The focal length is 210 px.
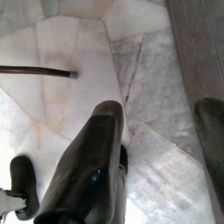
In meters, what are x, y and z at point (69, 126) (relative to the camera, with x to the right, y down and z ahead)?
(-0.136, 0.047, 0.690)

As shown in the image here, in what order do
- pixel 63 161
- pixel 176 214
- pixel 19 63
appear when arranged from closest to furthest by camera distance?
pixel 63 161 → pixel 176 214 → pixel 19 63

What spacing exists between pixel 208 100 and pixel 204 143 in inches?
0.77

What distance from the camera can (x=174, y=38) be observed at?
684 mm

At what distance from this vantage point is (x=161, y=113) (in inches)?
26.16

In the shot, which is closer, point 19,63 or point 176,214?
point 176,214

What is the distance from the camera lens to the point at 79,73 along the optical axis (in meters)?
0.702

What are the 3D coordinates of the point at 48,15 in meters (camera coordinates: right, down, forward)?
(-0.217, -0.335, 0.733)

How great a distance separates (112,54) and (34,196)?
51.2cm

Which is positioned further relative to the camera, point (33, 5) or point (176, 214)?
point (33, 5)

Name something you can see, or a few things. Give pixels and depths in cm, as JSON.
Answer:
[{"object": "chair leg", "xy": [25, 69], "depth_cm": 60.9}]

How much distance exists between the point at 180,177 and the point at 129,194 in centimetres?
17.1

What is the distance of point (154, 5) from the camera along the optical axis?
702mm

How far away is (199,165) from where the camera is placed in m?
0.637

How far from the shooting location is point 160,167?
649 millimetres

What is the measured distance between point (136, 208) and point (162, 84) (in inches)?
15.91

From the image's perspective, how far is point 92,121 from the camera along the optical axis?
79 mm

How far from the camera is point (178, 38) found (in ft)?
2.116
